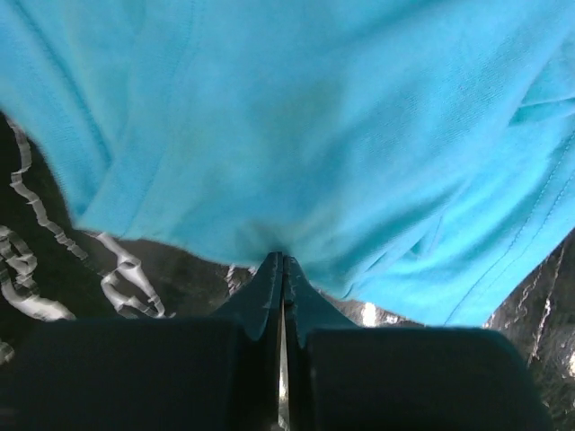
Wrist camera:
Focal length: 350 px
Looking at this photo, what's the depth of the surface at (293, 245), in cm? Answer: Approximately 15.2 cm
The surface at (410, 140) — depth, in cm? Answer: Approximately 13.2 cm
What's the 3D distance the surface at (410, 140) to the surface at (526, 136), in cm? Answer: Approximately 4.9 cm
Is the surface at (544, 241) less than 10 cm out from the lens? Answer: Nope
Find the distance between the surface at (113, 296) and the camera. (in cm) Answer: Approximately 18.5 cm
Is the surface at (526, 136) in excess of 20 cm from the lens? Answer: Nope
